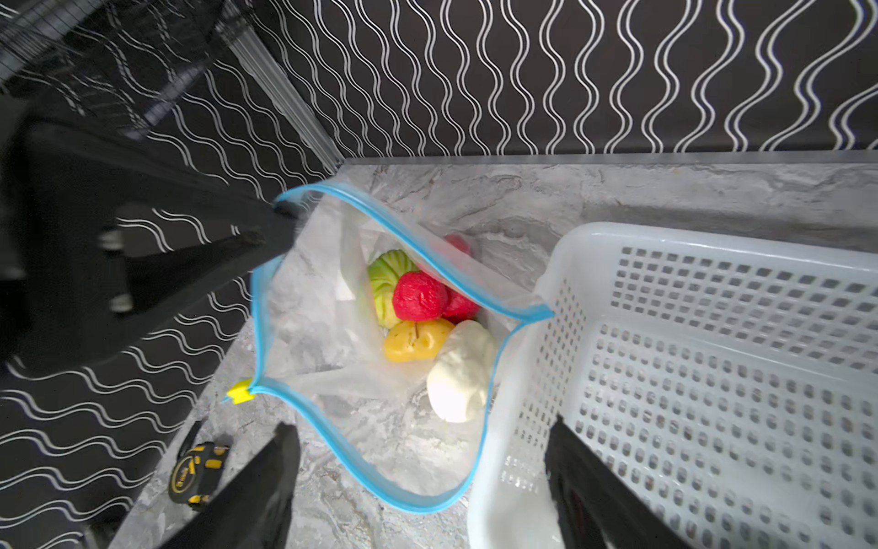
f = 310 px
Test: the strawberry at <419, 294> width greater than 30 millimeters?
Yes
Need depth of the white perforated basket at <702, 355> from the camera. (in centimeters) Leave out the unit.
27.8
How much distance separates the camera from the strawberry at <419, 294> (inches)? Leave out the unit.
12.4
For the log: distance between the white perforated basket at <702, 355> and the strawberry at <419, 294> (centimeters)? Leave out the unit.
26.6
